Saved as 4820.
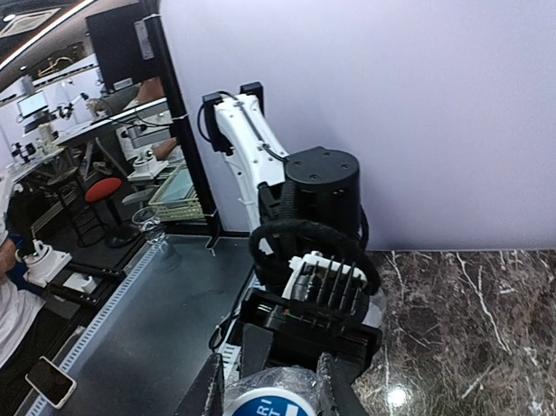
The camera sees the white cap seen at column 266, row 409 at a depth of 3.2 in.
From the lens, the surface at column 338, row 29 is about 20.1 in away.
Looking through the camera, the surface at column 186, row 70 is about 24.9 in away.
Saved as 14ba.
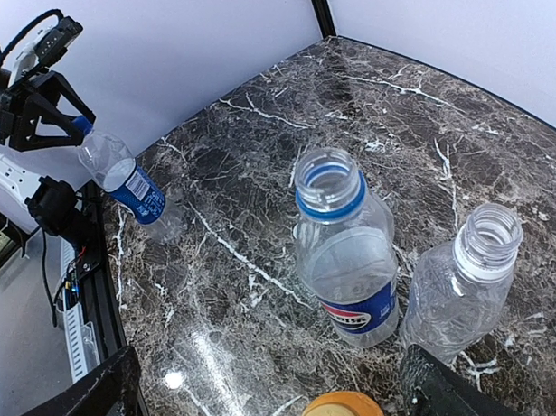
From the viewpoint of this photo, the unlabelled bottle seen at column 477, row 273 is 4.6 in away.
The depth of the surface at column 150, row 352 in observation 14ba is 13.8 in.
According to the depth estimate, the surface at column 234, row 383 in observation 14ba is 11.8 in from the camera.
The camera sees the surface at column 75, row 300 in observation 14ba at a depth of 17.6 in.
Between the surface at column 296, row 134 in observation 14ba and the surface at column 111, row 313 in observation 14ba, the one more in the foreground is the surface at column 111, row 313 in observation 14ba.
